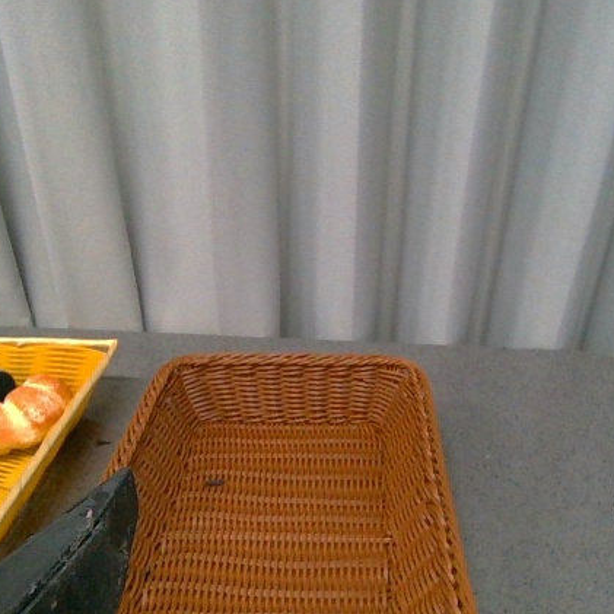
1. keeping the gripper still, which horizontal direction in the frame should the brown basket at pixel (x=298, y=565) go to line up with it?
right
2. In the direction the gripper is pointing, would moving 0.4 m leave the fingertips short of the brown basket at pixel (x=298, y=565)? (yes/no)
no
